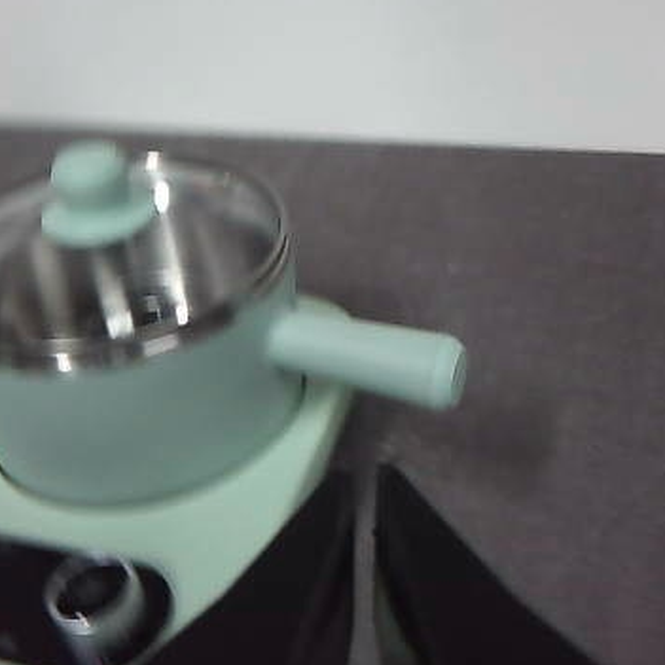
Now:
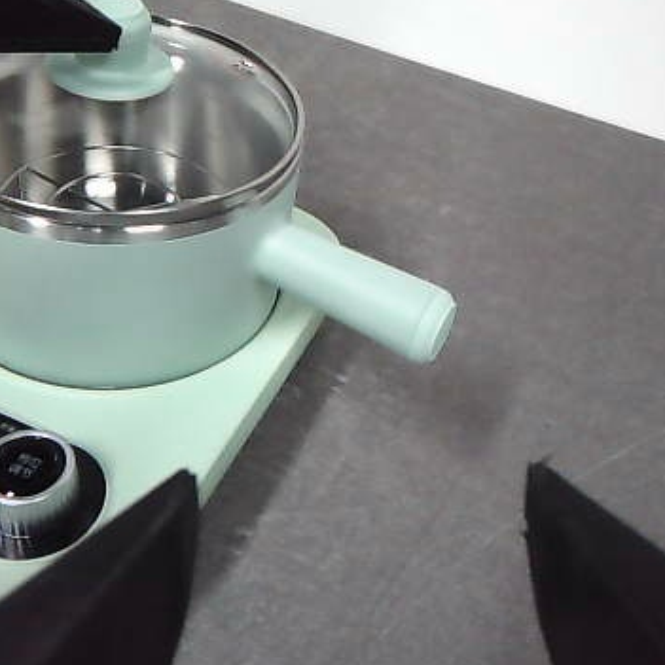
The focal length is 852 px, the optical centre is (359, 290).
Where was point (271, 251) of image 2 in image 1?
[282, 339]
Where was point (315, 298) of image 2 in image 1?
[332, 373]
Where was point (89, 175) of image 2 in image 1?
[108, 312]
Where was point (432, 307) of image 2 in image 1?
[442, 355]
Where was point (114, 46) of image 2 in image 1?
[98, 195]
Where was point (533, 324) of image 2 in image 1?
[560, 354]
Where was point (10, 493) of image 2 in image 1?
[83, 621]
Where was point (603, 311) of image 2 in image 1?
[626, 326]
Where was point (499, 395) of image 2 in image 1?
[541, 429]
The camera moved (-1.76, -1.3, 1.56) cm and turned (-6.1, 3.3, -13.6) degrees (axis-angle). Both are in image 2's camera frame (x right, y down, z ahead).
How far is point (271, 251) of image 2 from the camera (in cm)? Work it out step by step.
Same point in image 1: (282, 339)
Lens distortion: small
Corrected for the turn = (282, 339) rotated by (6.1, -3.3, 13.6) degrees = (234, 224)
Shift in x = 234 − 271 = -37 px
Pixels from centre = 234 − 359 = -125 px
Depth = (focal length × move right − pixels from centre × move ahead) ÷ shift = (852 × (-1.76) − (-125) × 1.56) ÷ (-37) = (-1499.52 − (-195)) ÷ (-37) = -1304.52 ÷ (-37) = 35.3 cm
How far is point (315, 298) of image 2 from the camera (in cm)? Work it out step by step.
Same point in image 1: (332, 373)
Lens distortion: small
Corrected for the turn = (332, 373) rotated by (6.1, -3.3, 13.6) degrees = (275, 269)
Shift in x = 275 − 315 = -40 px
Pixels from centre = 275 − 359 = -84 px
Depth = (focal length × move right − pixels from centre × move ahead) ÷ shift = (852 × (-1.76) − (-84) × 1.56) ÷ (-40) = (-1499.52 − (-131.04)) ÷ (-40) = -1368.48 ÷ (-40) = 34.2 cm
